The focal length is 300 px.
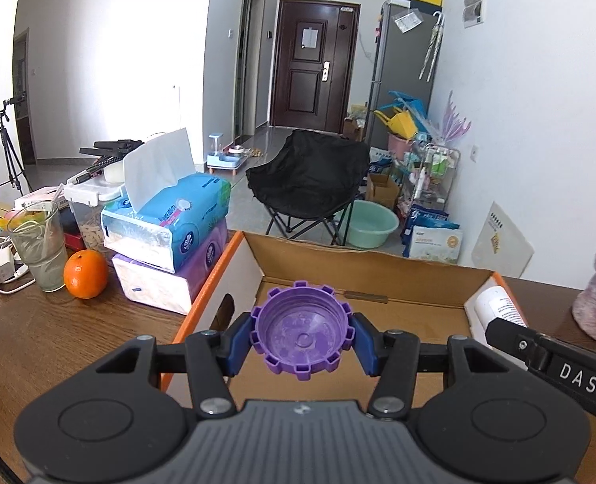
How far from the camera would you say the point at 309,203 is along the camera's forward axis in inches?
54.42

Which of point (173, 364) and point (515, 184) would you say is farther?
point (515, 184)

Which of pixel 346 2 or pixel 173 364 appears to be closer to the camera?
pixel 173 364

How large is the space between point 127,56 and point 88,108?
78.4cm

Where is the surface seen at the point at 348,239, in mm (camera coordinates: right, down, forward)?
(305, -17, 1762)

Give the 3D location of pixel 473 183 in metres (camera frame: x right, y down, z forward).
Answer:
(0.984, -0.334, 1.433)

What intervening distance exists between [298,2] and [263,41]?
0.951 meters

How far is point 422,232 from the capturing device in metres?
1.479

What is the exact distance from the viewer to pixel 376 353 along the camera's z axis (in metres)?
0.100

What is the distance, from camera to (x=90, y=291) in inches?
11.55

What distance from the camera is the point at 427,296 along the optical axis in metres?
0.349

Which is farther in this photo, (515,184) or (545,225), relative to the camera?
(515,184)

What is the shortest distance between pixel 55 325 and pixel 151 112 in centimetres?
267.2

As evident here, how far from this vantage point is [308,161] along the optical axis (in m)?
1.555

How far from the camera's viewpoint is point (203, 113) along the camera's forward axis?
234.2 centimetres

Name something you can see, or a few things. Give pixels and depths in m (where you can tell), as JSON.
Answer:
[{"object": "glass", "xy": [38, 252]}, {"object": "open cardboard box", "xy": [368, 260], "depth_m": 0.334}, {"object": "black chair", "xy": [309, 185], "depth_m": 1.525}, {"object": "purple notched cap", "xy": [301, 331], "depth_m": 0.147}]

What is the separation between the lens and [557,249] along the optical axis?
706 millimetres

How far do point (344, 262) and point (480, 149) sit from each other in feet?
4.949
